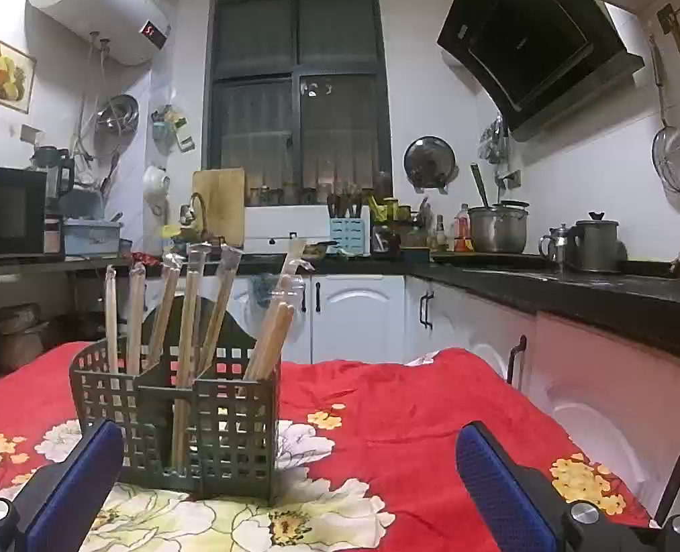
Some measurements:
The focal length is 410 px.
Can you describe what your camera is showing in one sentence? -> A kitchen with white cabinets and dark countertops is seen from over a red floral cloth, on which a green lattice holder contains several plastic-wrapped sticks, with two blue-padded gripper fingers at the bottom edge.
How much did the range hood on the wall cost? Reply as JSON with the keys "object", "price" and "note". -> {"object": "range hood", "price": null, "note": "I can't tell the price from the photo."}
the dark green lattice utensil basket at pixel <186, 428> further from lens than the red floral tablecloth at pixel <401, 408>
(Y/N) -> N
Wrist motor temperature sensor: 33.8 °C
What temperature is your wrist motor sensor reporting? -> My wrist motor sensor is reporting 33.8 °C.
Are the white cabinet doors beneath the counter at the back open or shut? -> They are shut.
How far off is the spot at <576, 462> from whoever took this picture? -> Looks like 1.0 feet.
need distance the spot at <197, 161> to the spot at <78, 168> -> Close to 2.4 feet.
